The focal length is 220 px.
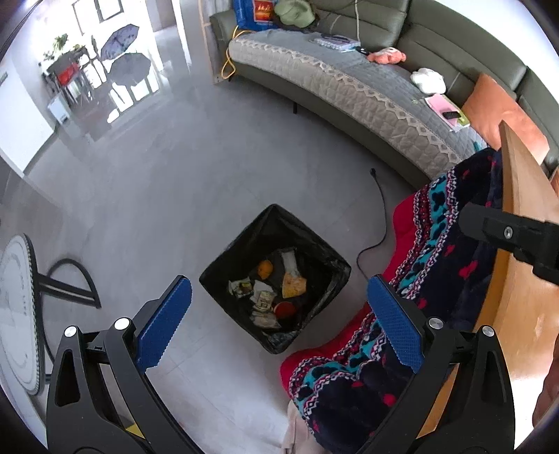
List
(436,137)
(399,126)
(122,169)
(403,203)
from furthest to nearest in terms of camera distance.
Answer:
(122,169)
(403,203)
(399,126)
(436,137)

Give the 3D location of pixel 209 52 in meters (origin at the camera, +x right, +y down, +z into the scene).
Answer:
(-0.496, -1.179, 1.077)

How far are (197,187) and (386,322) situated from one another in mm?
1026

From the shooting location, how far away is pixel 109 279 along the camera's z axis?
773 mm

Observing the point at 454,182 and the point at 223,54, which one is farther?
the point at 223,54

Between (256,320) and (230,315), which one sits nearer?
(230,315)

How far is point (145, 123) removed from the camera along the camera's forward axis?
1227 mm

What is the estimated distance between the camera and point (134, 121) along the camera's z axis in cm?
125.6

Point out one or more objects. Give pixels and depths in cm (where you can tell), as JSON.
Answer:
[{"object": "black-lined trash bin", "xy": [335, 260], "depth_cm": 62.2}, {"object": "red round box", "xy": [285, 310], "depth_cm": 70.6}, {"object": "round stand", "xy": [17, 314]}, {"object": "long grey sofa", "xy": [349, 87], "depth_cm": 70.1}, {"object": "black cable", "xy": [385, 223]}, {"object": "beige powder packet", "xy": [264, 301], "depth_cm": 72.6}]

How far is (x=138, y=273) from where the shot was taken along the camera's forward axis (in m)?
0.798

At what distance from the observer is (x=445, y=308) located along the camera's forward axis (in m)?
0.252

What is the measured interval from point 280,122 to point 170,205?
756 millimetres

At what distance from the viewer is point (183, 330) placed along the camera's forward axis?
2.339ft

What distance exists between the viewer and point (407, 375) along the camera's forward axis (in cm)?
21.2

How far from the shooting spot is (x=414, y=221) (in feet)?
2.088

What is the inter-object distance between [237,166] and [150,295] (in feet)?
2.415

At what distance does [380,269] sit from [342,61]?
0.944 m

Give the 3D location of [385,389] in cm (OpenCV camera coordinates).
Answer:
(15.2, 24.4, 21.9)
